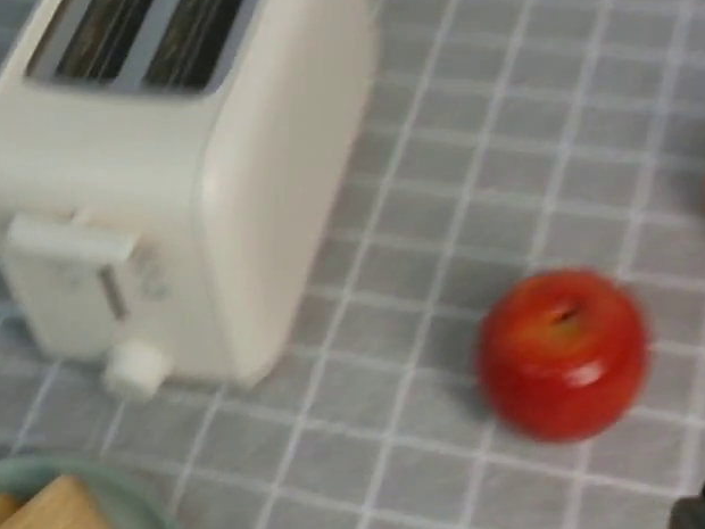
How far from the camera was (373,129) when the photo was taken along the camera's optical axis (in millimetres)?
642

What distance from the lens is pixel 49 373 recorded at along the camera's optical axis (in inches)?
22.31

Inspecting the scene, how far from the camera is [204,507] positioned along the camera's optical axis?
508mm

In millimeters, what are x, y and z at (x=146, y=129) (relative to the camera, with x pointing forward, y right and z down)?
(420, -84, -55)

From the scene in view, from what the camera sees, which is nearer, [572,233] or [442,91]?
[572,233]

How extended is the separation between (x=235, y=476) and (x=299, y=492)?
35mm

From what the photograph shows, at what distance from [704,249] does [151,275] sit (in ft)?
0.977

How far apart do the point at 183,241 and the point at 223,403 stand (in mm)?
147

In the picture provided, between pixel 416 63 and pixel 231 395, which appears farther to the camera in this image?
pixel 416 63

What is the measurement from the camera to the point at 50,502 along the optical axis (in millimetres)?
450

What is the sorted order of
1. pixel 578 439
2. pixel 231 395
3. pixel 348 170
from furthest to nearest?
pixel 348 170
pixel 231 395
pixel 578 439

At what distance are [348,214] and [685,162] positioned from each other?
19.3 cm

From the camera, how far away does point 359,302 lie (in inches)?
22.40

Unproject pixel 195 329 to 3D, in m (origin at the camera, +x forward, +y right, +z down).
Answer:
(0.474, -0.073, 0.030)

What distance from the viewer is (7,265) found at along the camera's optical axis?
46.8 centimetres

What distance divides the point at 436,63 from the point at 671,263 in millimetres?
205

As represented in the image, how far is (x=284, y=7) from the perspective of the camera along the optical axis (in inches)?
18.04

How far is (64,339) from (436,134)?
0.256 m

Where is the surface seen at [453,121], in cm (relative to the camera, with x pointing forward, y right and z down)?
(63.6, 6.1, -8.7)

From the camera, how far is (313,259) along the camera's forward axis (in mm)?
589

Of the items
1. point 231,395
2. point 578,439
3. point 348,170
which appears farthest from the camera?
point 348,170

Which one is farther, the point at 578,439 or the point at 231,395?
the point at 231,395

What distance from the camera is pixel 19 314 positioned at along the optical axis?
1.932 ft
